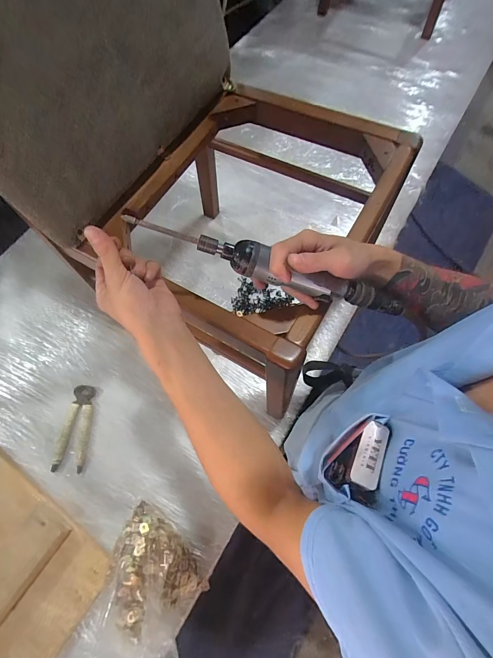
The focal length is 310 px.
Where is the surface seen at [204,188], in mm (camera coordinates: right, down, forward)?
(-115, -385, 840)

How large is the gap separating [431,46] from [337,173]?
0.84 meters

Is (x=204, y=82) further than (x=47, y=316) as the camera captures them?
No

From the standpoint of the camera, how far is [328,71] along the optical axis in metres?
1.19

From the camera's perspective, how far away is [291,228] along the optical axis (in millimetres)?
957

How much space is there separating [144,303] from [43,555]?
2.066 feet

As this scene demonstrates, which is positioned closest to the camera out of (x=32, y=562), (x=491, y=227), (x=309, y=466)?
(x=309, y=466)

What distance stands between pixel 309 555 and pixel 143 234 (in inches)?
32.77

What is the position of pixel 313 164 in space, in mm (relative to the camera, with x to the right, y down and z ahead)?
(223, -547, 1016)

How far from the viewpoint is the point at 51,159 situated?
0.36 m

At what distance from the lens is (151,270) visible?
1.168 ft

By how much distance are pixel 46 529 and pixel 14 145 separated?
68.6cm

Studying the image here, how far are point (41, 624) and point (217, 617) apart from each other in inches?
33.82

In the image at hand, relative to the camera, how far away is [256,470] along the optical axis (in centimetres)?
30.9

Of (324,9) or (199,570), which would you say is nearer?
(199,570)

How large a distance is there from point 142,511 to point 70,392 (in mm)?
344

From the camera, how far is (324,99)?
4.065ft

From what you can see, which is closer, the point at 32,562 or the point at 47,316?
the point at 32,562

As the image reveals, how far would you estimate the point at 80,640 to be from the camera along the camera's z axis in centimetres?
59.2

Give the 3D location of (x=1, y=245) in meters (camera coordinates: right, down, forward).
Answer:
(-1.004, -0.341, 1.249)

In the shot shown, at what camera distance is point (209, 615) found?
1193 mm

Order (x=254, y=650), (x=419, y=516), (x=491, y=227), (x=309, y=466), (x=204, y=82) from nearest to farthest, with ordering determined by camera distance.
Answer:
(x=419, y=516)
(x=309, y=466)
(x=204, y=82)
(x=254, y=650)
(x=491, y=227)

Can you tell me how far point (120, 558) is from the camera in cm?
58.3
